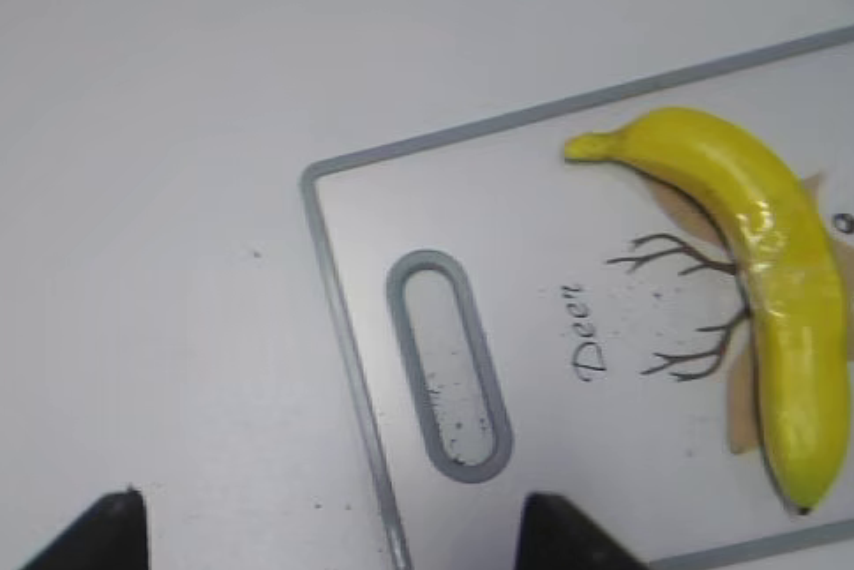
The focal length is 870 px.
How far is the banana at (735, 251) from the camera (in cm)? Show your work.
True size ≈ 15.6 cm
Endpoints: (647, 113), (849, 427)
Apparent size = √((849 − 647)² + (427 − 113)²) = 373 px
Distance = focal length × true size / apparent size = 870 × 15.6 / 373 = 36.4 cm
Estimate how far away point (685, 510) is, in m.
0.383
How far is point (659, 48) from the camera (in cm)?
42.0
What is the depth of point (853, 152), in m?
0.402
